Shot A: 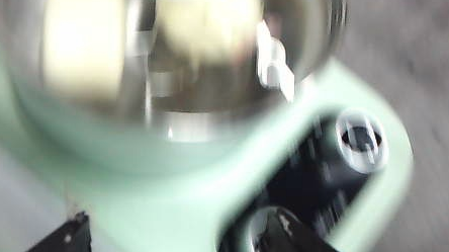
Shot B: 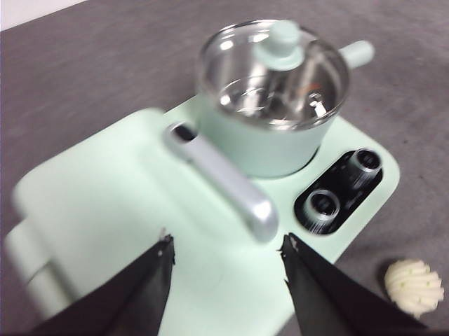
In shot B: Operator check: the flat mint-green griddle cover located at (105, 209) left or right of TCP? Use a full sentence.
Horizontally, the flat mint-green griddle cover located at (105, 209) is offset from the gripper to the left.
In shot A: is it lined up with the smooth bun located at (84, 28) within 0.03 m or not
no
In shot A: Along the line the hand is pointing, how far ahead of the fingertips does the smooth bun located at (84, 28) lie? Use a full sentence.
Only counting the approach direction, the smooth bun located at (84, 28) is forward of the fingertip plane by 0.105 m.
